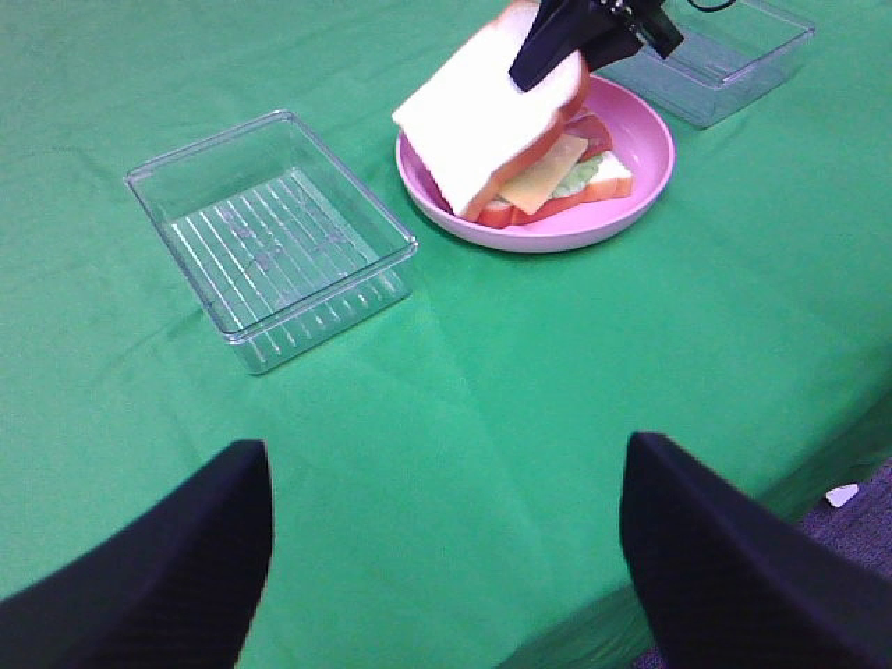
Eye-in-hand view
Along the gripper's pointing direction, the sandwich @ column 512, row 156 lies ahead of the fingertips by 363 millimetres.
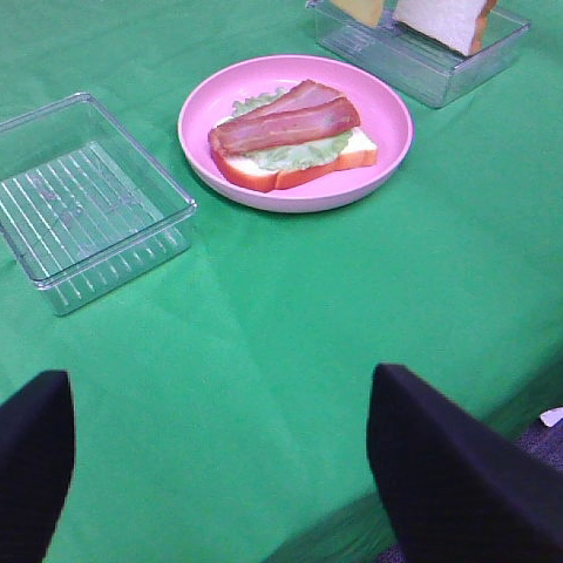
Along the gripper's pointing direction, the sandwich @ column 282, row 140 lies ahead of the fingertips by 412 millimetres.
